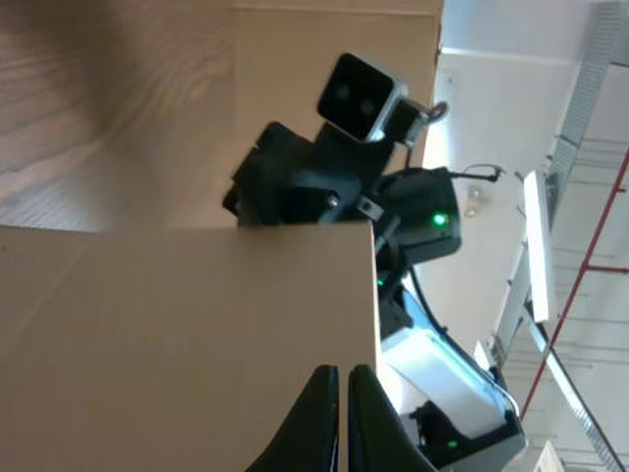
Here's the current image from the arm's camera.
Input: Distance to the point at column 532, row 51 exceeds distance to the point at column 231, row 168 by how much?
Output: 224.5 cm
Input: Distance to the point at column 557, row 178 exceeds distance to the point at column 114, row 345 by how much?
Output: 315.4 cm
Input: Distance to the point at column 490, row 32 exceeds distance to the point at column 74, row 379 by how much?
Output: 297.0 cm
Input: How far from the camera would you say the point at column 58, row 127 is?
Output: 33.6 cm
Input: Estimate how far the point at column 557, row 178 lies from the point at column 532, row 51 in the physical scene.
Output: 101.2 cm
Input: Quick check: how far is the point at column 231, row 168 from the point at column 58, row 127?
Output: 56.5 cm
